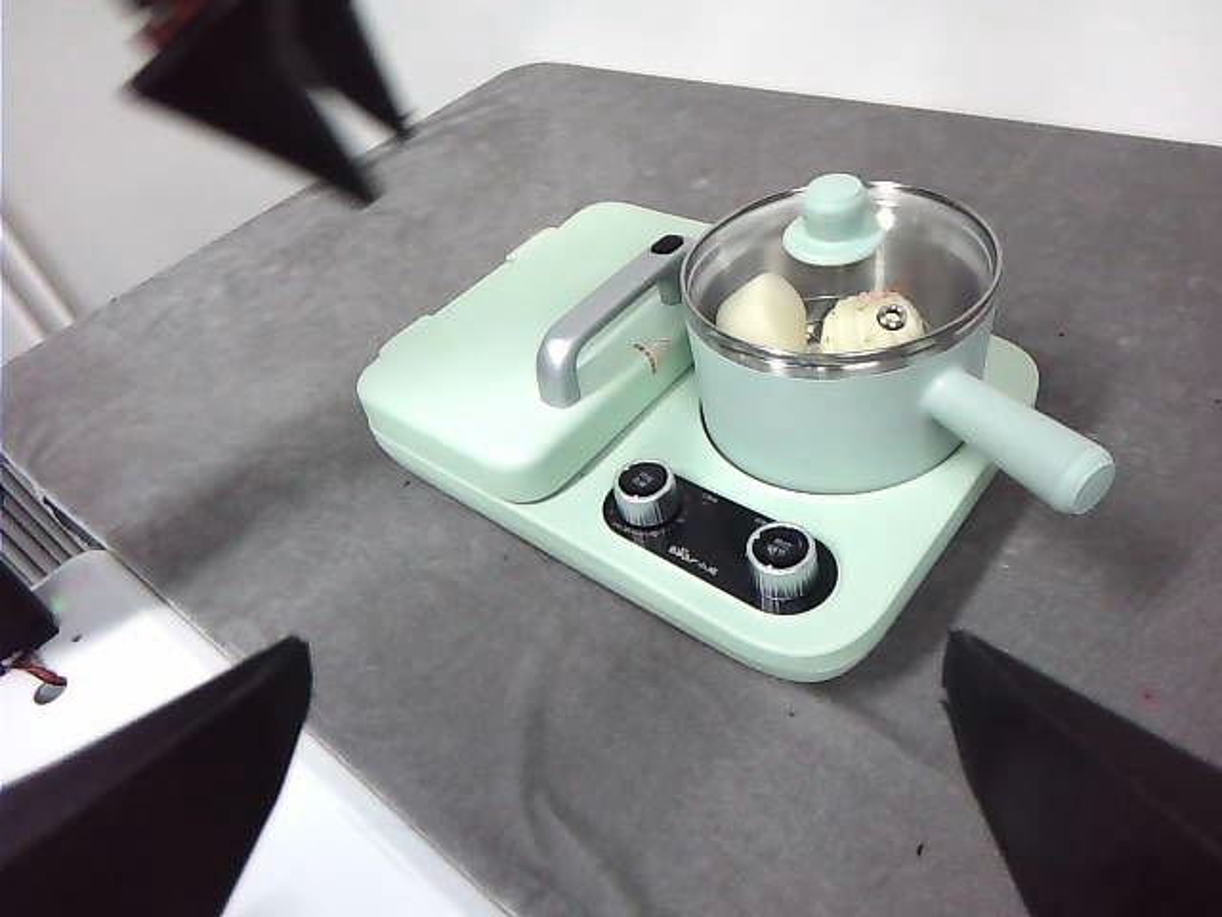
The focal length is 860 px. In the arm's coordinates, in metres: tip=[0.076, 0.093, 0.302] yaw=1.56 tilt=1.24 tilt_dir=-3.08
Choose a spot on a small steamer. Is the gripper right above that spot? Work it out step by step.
Small steamer: at (841, 411)
Spot straight below the gripper: below the image
Offset right in the image ≈ 0.068 m
Offset up in the image ≈ 0.249 m
Image right, in the arm's axes = (cos(yaw), sin(yaw)) = (cos(1.56), sin(1.56)) = (0.011, 1.000)
Image up, in the arm's axes = (-sin(yaw), cos(yaw)) = (-1.000, 0.011)
Move = offset right × image right + offset up × image up = 0.068 × (0.011, 1.000) + 0.249 × (-1.000, 0.011) = (-0.248, 0.071) m
Target = tip + move = (0.076, 0.093) + (-0.248, 0.071) = (-0.172, 0.164) m
Distance to move = √((-0.248)² + 0.071²) = 0.258 m
Lined up (within 0.02 m)? 0.258 ≥ 0.02, so no
